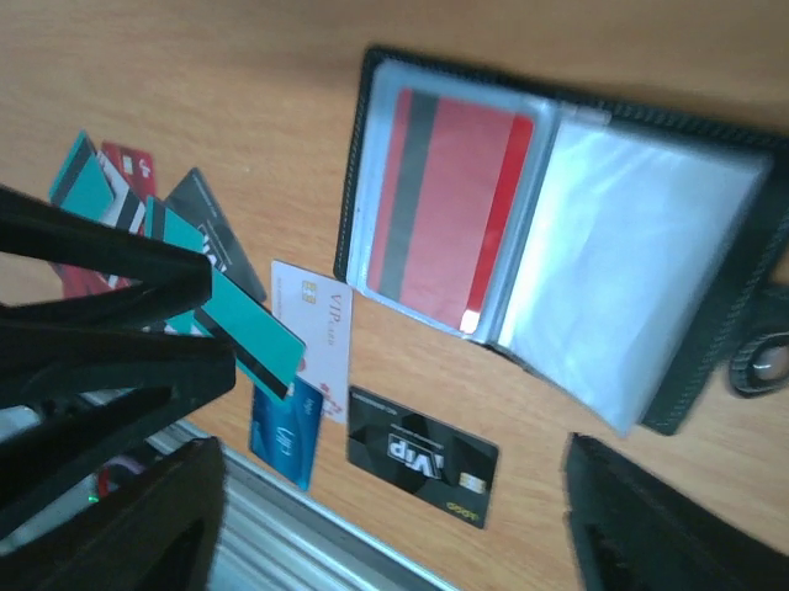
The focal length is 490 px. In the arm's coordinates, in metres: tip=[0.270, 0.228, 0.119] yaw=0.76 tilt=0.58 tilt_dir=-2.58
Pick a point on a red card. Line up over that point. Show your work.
Red card: at (456, 159)
Going straight down, the gripper lands at: (547, 305)
Offset right in the image ~ -0.037 m
Offset up in the image ~ 0.050 m
Image right, in the arm's axes = (cos(yaw), sin(yaw)) = (cos(0.76), sin(0.76)) = (0.725, 0.689)
Image up, in the arm's axes = (-sin(yaw), cos(yaw)) = (-0.689, 0.725)
Move = offset right * image right + offset up * image up = -0.037 * (0.725, 0.689) + 0.050 * (-0.689, 0.725) = (-0.061, 0.011) m
Goal = tip + move = (0.270, 0.228) + (-0.061, 0.011) = (0.209, 0.239) m
Distance to move = sqrt((-0.061)**2 + 0.011**2) = 0.062 m
Lined up already (within 0.02 m)? 0.062 >= 0.02, so no
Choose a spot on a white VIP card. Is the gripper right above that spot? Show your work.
White VIP card: at (313, 304)
Going straight down, the gripper lands at: (547, 305)
Offset right in the image ~ -0.122 m
Offset up in the image ~ -0.028 m
Image right, in the arm's axes = (cos(yaw), sin(yaw)) = (cos(0.76), sin(0.76)) = (0.725, 0.689)
Image up, in the arm's axes = (-sin(yaw), cos(yaw)) = (-0.689, 0.725)
Move = offset right * image right + offset up * image up = -0.122 * (0.725, 0.689) + (-0.028) * (-0.689, 0.725) = (-0.069, -0.104) m
Goal = tip + move = (0.270, 0.228) + (-0.069, -0.104) = (0.201, 0.124) m
Distance to move = sqrt((-0.069)**2 + (-0.104)**2) = 0.125 m
Lined up (within 0.02 m)? 0.125 >= 0.02, so no
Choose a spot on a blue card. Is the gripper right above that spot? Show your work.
Blue card: at (284, 434)
Going straight down, the gripper lands at: (547, 305)
Offset right in the image ~ -0.154 m
Offset up in the image ~ -0.121 m
Image right, in the arm's axes = (cos(yaw), sin(yaw)) = (cos(0.76), sin(0.76)) = (0.725, 0.689)
Image up, in the arm's axes = (-sin(yaw), cos(yaw)) = (-0.689, 0.725)
Move = offset right * image right + offset up * image up = -0.154 * (0.725, 0.689) + (-0.121) * (-0.689, 0.725) = (-0.028, -0.194) m
Goal = tip + move = (0.270, 0.228) + (-0.028, -0.194) = (0.242, 0.034) m
Distance to move = sqrt((-0.028)**2 + (-0.194)**2) = 0.196 m
Lined up (within 0.02 m)? 0.196 >= 0.02, so no
